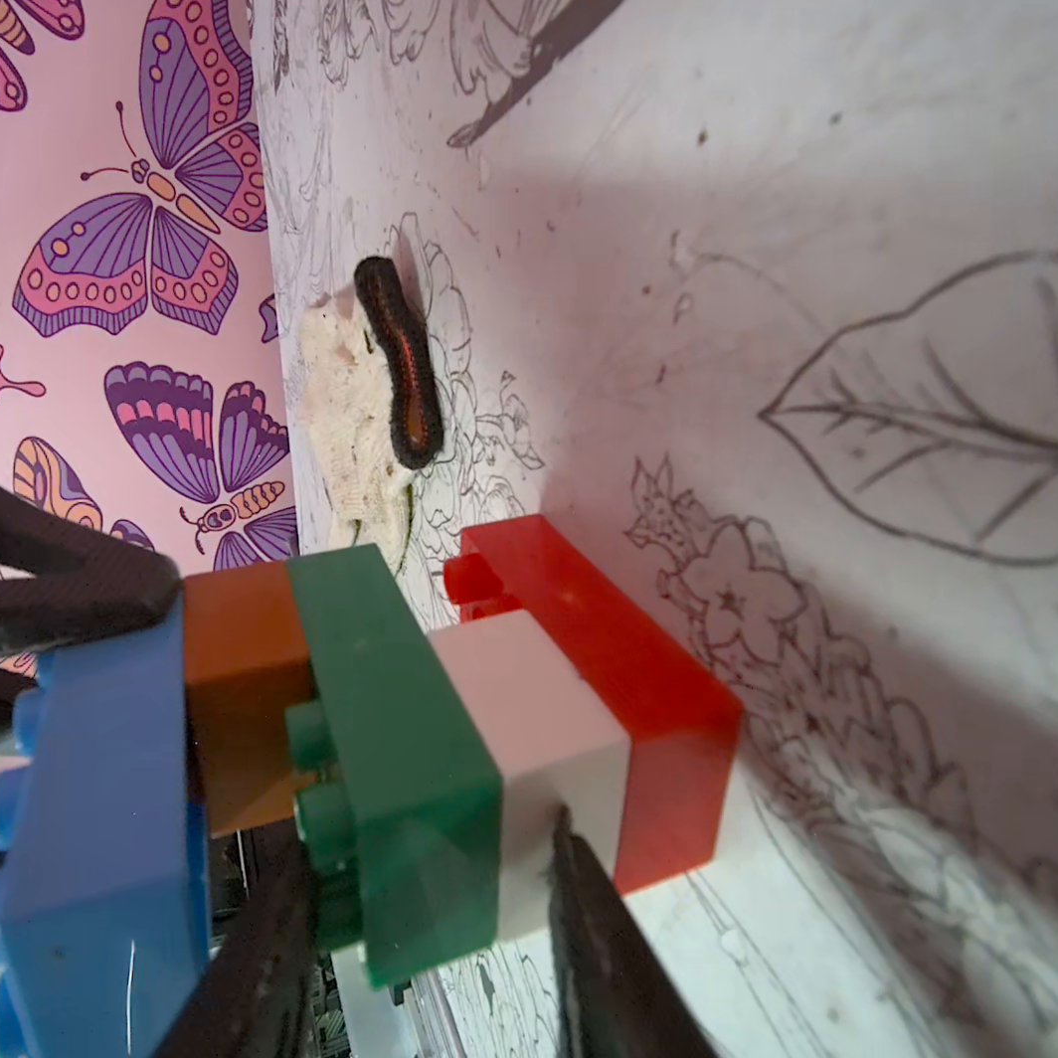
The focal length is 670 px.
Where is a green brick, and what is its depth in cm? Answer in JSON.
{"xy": [399, 817], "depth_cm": 8.2}
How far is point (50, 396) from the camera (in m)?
0.579
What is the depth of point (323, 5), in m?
0.266
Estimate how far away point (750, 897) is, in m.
0.101
